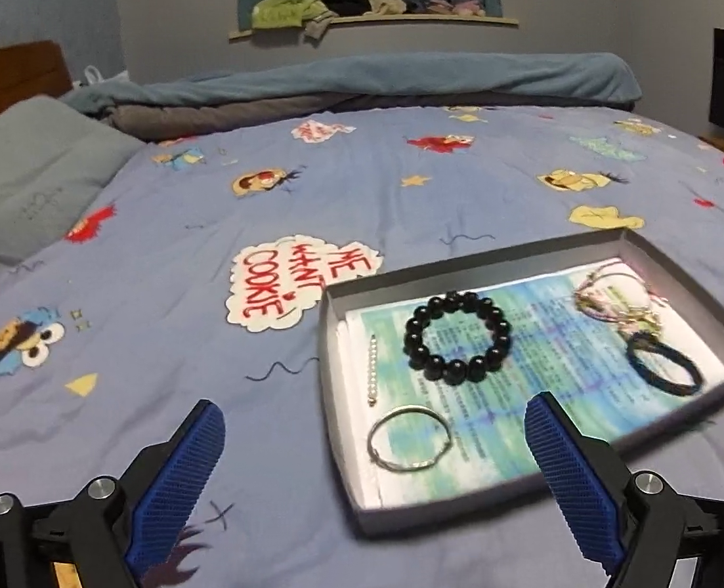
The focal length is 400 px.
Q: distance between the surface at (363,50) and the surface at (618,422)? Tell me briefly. Roughly 223.0 cm.
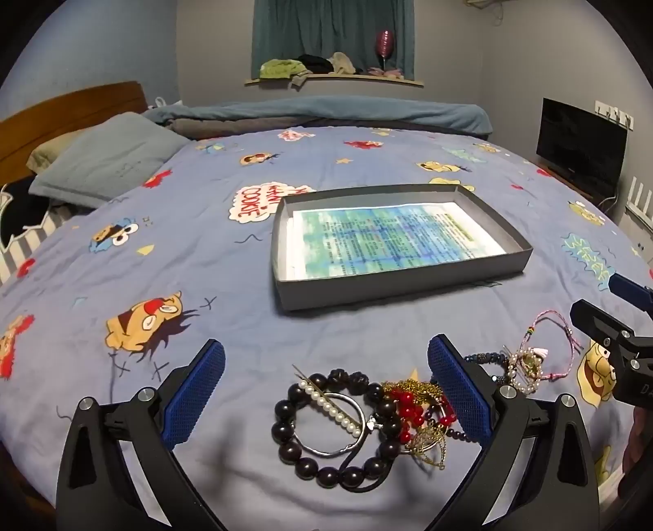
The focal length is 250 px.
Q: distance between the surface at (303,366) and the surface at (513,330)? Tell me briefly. Roughly 19.3 cm.
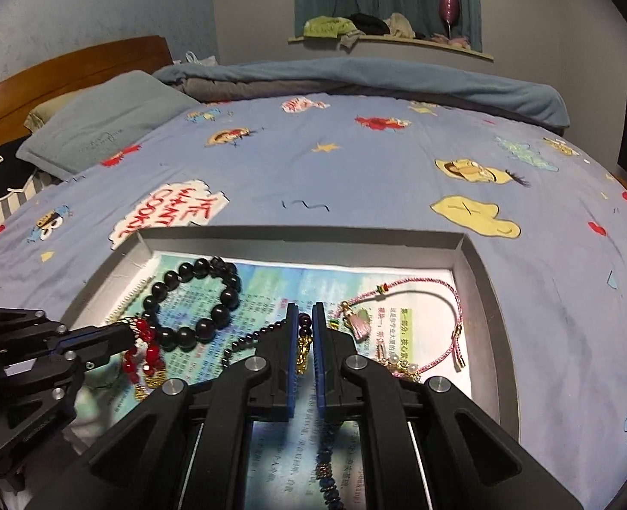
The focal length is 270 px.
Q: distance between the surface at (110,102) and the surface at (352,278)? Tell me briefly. Roughly 103.1 cm.
